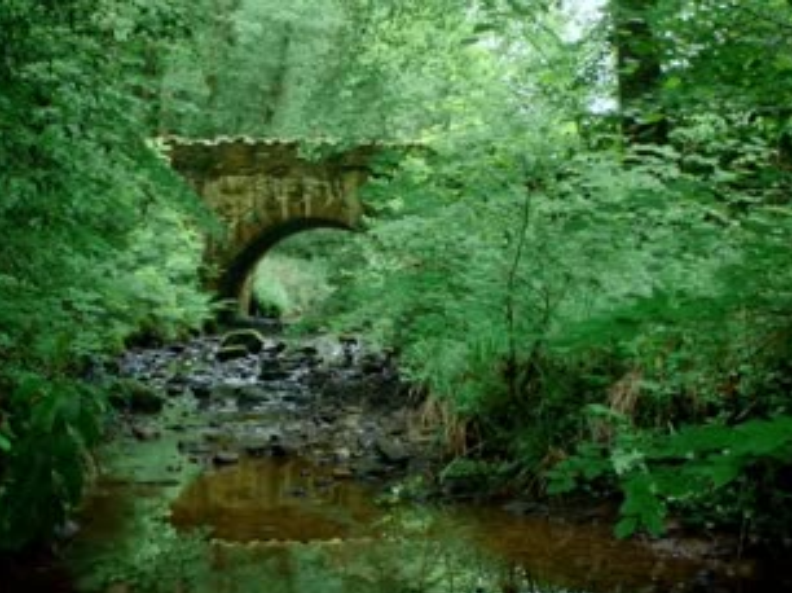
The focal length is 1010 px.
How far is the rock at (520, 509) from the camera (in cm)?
584.8
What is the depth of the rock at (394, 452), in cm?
735.4
